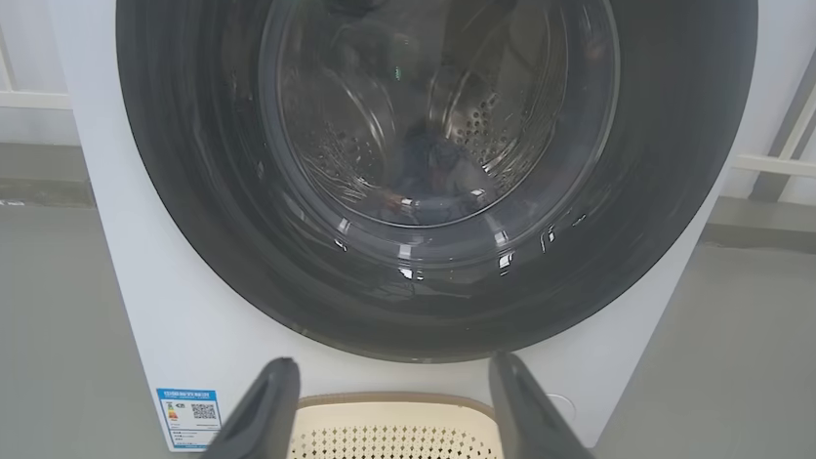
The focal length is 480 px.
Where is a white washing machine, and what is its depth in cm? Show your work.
Position in the image: (428, 119)
Edges: (96, 196), (714, 196)
Size in the image = 714 - 96 = 618 px
Physical size ≈ 53.4 cm
Distance = focal length * physical size / size in the image = 480 * 53.4 / 618 = 41.5 cm
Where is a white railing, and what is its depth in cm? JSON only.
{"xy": [23, 97], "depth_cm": 90.8}
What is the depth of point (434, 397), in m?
0.570
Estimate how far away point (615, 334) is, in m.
0.560
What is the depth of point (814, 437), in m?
0.742
